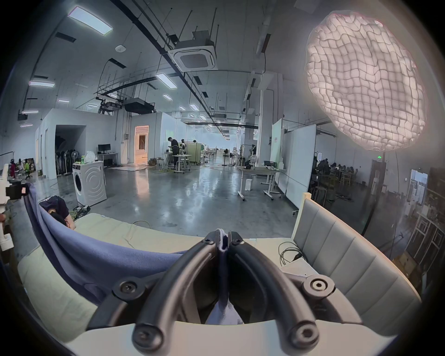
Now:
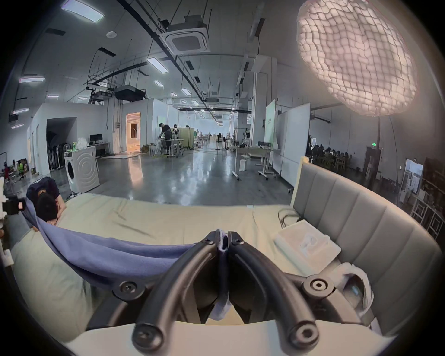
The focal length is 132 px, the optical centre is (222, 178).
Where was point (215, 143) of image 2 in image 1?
[222, 158]
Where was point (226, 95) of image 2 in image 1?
[233, 110]
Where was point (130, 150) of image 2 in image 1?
[137, 162]
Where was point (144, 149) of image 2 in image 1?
[151, 162]
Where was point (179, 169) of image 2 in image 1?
[185, 186]
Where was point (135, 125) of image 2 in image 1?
[143, 137]
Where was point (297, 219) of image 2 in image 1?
[296, 255]
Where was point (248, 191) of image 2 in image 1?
[253, 213]
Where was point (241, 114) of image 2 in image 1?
[247, 129]
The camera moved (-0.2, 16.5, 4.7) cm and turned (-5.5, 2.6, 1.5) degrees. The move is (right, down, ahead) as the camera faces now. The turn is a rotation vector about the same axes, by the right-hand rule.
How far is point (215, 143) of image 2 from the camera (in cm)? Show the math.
Match in image 1: (222, 158)
Lens distortion: small
Without the rotation = (222, 158) rotated by (5.5, -2.6, -1.5) degrees = (215, 145)
Parallax in y = 145 − 143 = 2 px, too small to triangulate
Depth by eye ≈ 678.5 cm
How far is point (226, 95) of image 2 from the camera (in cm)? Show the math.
Match in image 1: (233, 110)
Lens distortion: too large to triangulate
Depth by eye ≈ 689.4 cm
